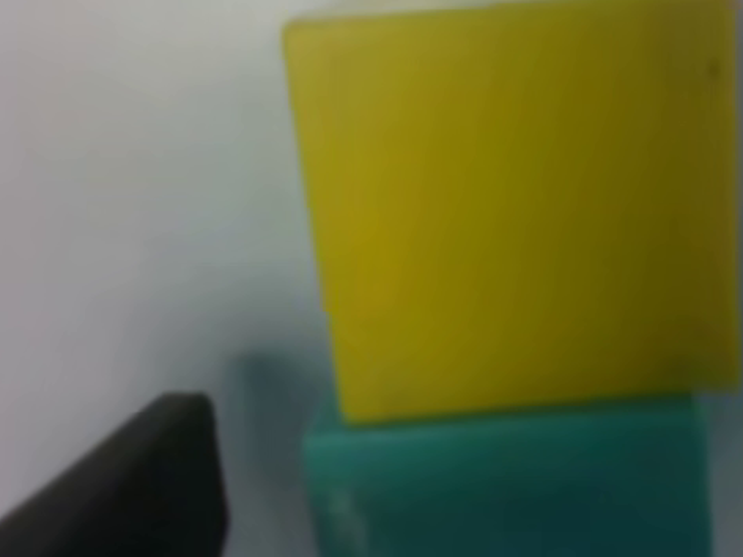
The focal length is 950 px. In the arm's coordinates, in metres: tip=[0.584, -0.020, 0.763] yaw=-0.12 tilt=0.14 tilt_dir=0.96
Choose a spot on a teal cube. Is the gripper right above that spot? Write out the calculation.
Teal cube: at (600, 483)
Going straight down, the gripper lands at: (523, 435)
Offset right in the picture ≈ 0.006 m
Offset up in the picture ≈ 0.006 m (as if seen from straight overhead; perspective puts the point's pixel below the landing spot)
Picture right, in the arm's axes = (cos(yaw), sin(yaw)) = (cos(-0.12), sin(-0.12)) = (0.993, -0.120)
Picture up, in the arm's axes = (-sin(yaw), cos(yaw)) = (0.120, 0.993)
Move = offset right × picture right + offset up × picture up = 0.006 × (0.993, -0.120) + 0.006 × (0.120, 0.993) = (0.007, 0.005) m
Target = tip + move = (0.584, -0.020) + (0.007, 0.005) = (0.591, -0.015) m
Length of the move = √(0.007² + 0.005²) = 0.009 m
Lined up (within 0.02 m)? 0.009 < 0.02, so yes
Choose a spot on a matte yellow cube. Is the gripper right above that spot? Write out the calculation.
Matte yellow cube: at (515, 137)
Going straight down, the gripper lands at: (523, 435)
Offset right in the picture ≈ -0.002 m
Offset up in the picture ≈ 0.042 m
Picture right, in the arm's axes = (cos(yaw), sin(yaw)) = (cos(-0.12), sin(-0.12)) = (0.993, -0.120)
Picture up, in the arm's axes = (-sin(yaw), cos(yaw)) = (0.120, 0.993)
Move = offset right × picture right + offset up × picture up = -0.002 × (0.993, -0.120) + 0.042 × (0.120, 0.993) = (0.003, 0.042) m
Target = tip + move = (0.584, -0.020) + (0.003, 0.042) = (0.587, 0.022) m
Length of the move = √(0.003² + 0.042²) = 0.042 m
Lined up (within 0.02 m)? 0.042 ≥ 0.02, so no
